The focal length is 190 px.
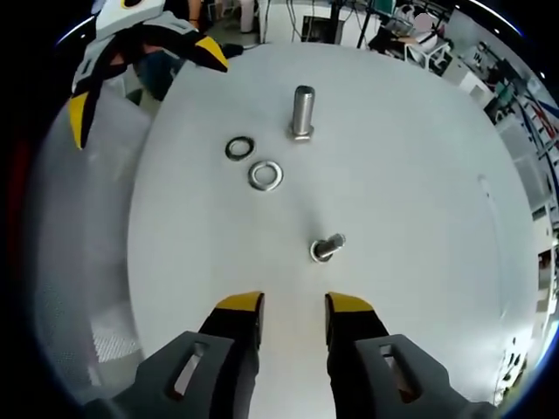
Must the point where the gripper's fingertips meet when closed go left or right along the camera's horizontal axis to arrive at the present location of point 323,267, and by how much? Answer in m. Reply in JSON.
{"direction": "right", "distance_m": 0.028}

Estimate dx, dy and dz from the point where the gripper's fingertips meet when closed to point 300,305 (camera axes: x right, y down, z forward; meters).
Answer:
(0.008, 0.018, 0.020)

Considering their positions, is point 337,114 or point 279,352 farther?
point 337,114

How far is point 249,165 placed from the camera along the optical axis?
7.46 inches

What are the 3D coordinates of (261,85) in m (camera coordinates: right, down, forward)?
(-0.040, -0.202, 0.241)

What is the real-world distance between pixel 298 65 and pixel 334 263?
34.5 cm

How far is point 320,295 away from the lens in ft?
0.487

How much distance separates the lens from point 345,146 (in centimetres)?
20.2

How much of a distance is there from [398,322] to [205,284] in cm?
19.2

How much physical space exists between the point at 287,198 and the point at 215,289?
10.9cm

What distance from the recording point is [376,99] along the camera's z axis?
0.243 m

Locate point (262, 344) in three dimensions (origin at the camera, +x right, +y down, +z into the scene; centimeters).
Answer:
(-2.2, 11.5, 13.2)

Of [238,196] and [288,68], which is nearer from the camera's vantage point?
[238,196]

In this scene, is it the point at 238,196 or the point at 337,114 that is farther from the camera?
the point at 337,114

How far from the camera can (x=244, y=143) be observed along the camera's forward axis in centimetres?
19.9

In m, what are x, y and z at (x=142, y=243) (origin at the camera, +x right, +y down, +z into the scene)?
(-0.160, 0.034, 0.157)

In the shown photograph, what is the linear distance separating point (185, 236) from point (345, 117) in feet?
0.802

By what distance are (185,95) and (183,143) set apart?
13.0cm

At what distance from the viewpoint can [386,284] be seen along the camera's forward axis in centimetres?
15.1

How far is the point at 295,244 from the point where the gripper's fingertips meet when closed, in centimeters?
5.0

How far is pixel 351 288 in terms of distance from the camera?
0.493 ft

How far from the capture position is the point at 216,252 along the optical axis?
158mm

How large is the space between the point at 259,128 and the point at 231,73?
178 millimetres

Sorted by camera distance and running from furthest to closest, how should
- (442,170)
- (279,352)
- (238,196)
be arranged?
(442,170), (238,196), (279,352)

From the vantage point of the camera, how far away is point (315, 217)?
17.2cm

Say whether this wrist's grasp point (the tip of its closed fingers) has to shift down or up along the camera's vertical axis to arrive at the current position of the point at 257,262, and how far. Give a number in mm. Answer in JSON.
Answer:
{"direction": "up", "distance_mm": 19}

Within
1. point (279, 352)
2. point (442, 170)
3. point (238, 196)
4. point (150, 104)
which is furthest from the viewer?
point (150, 104)
